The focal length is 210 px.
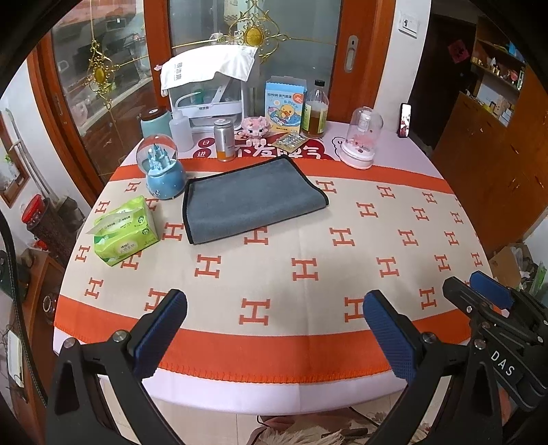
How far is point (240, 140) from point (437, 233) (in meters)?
0.64

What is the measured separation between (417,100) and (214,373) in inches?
145.67

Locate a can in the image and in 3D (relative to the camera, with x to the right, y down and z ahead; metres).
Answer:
[224, 140], at (-0.123, -0.235, 0.494)

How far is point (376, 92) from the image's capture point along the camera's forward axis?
2.045ft

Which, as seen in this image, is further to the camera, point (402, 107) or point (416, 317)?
point (402, 107)

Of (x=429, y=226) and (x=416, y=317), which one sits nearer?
(x=416, y=317)

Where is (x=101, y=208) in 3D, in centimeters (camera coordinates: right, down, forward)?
(-47.7, -6.6, 44.0)

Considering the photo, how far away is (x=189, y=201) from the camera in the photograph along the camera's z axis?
17.27 inches

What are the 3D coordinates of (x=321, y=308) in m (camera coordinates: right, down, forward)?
(0.081, 0.127, 0.328)

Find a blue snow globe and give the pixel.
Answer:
(162,170)

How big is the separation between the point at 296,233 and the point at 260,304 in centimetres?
15.7

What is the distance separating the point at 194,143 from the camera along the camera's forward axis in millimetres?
609

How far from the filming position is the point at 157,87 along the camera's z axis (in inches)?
22.15

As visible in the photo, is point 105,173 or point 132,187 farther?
point 105,173

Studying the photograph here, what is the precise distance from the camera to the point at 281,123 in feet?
2.08

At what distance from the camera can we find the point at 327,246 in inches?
15.74

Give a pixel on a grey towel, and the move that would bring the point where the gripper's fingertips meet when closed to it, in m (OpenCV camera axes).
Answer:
(249, 200), offset (-0.049, -0.102, 0.317)

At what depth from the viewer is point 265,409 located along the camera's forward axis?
0.23 meters

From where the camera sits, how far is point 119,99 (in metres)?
1.15

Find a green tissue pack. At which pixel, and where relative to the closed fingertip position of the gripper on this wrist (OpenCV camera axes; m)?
(125, 236), offset (-0.276, -0.026, 0.194)

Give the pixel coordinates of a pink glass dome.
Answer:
(361,138)

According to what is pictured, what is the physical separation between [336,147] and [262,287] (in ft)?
1.67
